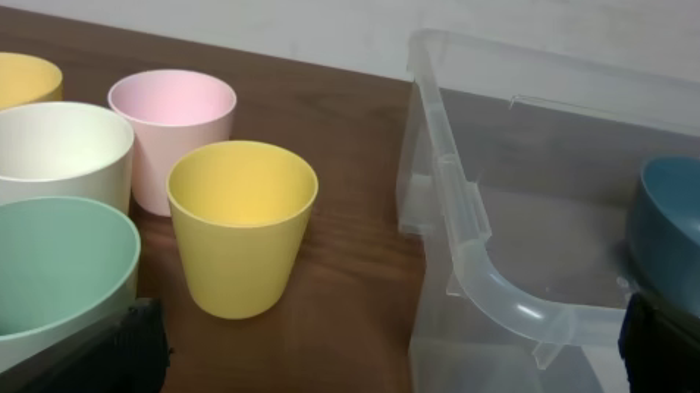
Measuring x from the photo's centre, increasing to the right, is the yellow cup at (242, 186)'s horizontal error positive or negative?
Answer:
negative
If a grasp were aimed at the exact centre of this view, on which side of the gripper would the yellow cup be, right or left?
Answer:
left
